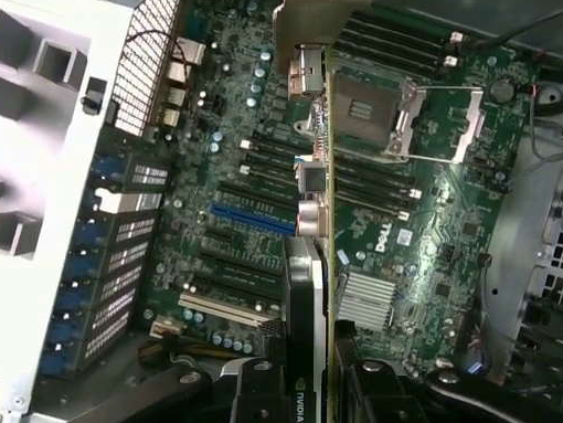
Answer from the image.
* **the spot at pixel <152, 106> distance from lens:** 33.9 centimetres
* **distance camera to the spot at pixel <252, 110>:** 37.4 centimetres
* **viewer distance to the spot at pixel <130, 337>:** 36.6 centimetres
* **the spot at pixel <1, 205> observed depth:** 39.1 centimetres
* **the spot at pixel <22, 369> z-depth:** 23.2 centimetres
* **the spot at pixel <7, 12> distance from the spot at pixel <203, 73>:** 19.2 centimetres
